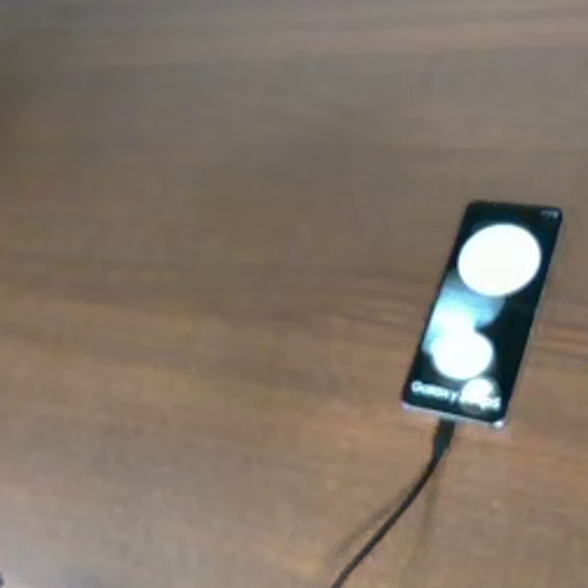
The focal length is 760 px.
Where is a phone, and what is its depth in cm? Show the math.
Pixel: (479, 329)
Endpoints: (437, 295), (532, 322)
Size in the image = √((532 − 437)² + (322 − 295)²) = 99 px
True size ≈ 6.8 cm
Distance = focal length × true size / size in the image = 760 × 6.8 / 99 = 52.2 cm
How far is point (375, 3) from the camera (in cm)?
71.3
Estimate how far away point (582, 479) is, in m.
0.444
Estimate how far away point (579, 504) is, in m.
0.437
